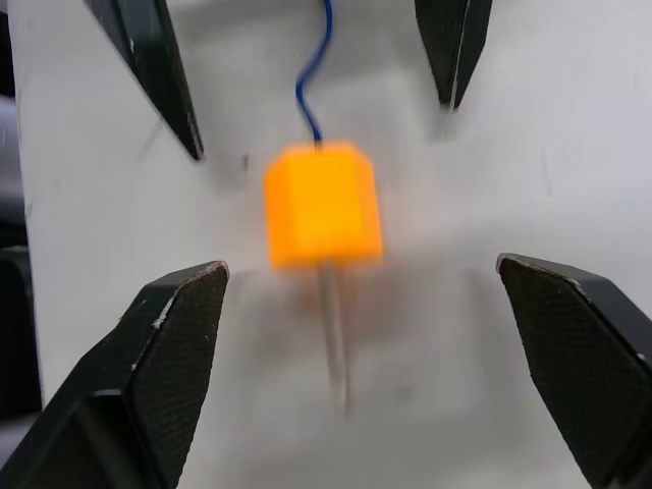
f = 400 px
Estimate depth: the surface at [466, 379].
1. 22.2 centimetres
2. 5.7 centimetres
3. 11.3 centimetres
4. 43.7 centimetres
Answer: 3
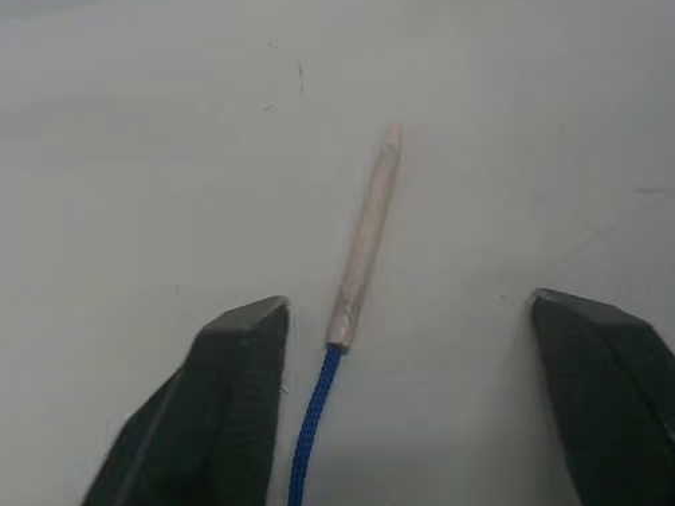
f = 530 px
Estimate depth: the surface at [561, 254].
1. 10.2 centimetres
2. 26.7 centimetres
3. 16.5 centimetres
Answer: 1
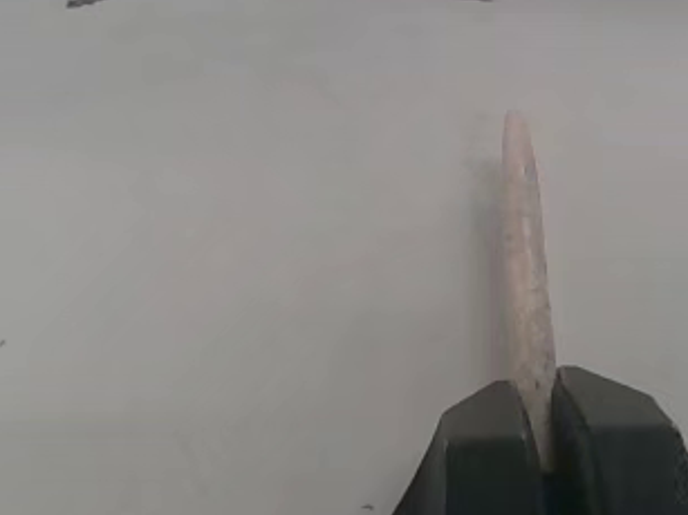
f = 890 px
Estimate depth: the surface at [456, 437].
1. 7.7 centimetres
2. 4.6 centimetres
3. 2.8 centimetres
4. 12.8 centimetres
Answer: 1
